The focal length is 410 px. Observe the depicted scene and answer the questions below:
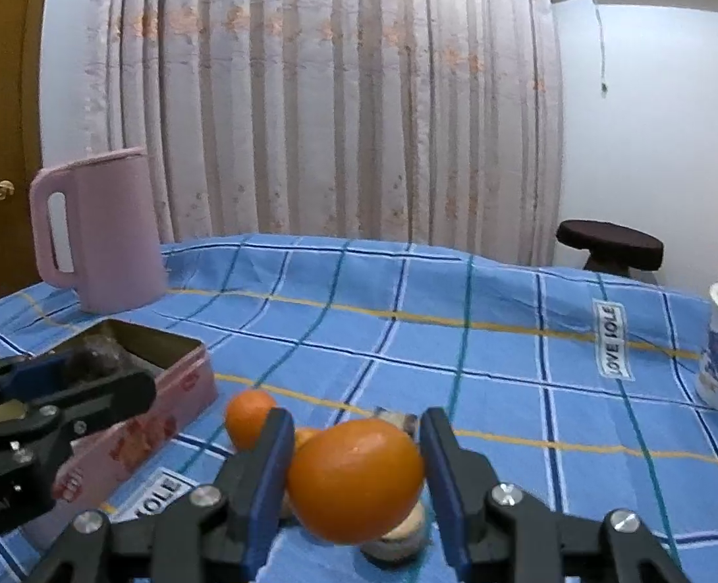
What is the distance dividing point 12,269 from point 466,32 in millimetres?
2012

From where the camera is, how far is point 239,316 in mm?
453

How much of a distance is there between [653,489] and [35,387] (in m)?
0.349

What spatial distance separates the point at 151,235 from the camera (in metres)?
0.505

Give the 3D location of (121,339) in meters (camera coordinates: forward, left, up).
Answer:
(0.351, 0.237, -0.045)

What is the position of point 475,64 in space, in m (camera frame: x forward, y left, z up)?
(1.658, -0.559, 1.097)

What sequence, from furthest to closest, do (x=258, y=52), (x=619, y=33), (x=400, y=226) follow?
1. (x=619, y=33)
2. (x=400, y=226)
3. (x=258, y=52)

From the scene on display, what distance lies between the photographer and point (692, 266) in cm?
180.2

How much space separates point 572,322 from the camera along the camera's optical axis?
14.48 inches

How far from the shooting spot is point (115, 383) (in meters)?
0.130

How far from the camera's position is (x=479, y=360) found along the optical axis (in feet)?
1.156

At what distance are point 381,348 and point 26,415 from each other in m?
0.310

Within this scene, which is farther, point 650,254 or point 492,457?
point 650,254

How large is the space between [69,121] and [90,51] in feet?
0.675

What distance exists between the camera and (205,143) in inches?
42.66

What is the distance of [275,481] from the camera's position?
0.087 meters

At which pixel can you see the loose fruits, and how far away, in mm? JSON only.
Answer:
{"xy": [248, 417], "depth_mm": 227}

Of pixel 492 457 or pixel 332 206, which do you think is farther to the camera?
pixel 332 206
